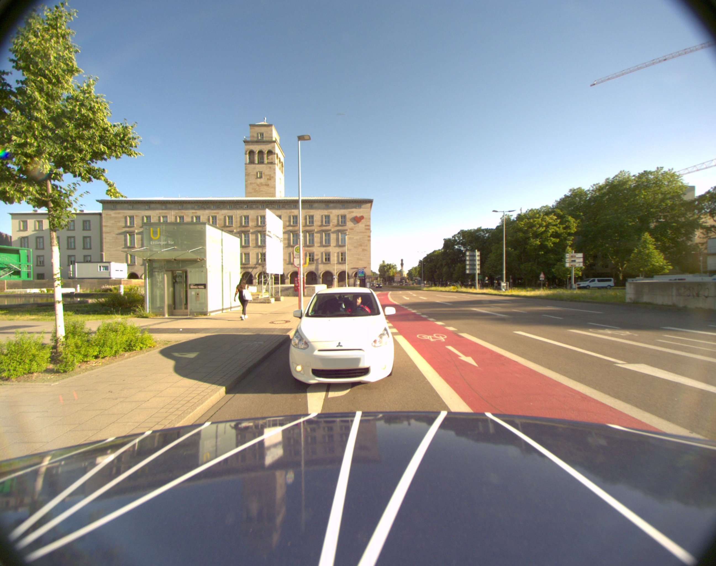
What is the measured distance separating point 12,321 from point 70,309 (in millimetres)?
3269

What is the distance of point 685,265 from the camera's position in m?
48.3

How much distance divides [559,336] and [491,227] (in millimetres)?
74305

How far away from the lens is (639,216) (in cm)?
5488

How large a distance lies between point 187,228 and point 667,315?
2024 cm

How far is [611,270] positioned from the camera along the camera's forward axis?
69.4m

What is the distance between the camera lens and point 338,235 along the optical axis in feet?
183

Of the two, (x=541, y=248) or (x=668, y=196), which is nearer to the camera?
(x=541, y=248)

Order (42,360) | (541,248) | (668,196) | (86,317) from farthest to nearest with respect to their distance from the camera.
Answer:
(668,196) > (541,248) > (86,317) > (42,360)

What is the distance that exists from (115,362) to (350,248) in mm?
51925

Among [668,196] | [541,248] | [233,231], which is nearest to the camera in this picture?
[541,248]

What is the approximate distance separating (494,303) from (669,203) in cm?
6839

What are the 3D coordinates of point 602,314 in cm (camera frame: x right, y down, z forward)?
(1041, 121, 1077)

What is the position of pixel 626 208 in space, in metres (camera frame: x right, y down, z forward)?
(57.33, -16.51, 54.05)

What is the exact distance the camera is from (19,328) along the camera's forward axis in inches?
345

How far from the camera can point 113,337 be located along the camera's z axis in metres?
5.58

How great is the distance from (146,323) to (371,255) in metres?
48.1

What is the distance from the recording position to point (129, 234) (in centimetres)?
5506

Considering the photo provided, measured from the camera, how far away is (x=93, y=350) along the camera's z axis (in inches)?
190

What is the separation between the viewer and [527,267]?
51027 mm

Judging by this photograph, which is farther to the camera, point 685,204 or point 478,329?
point 685,204

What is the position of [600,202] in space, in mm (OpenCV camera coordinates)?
(54052, -18519, 56363)

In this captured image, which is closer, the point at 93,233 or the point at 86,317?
the point at 86,317
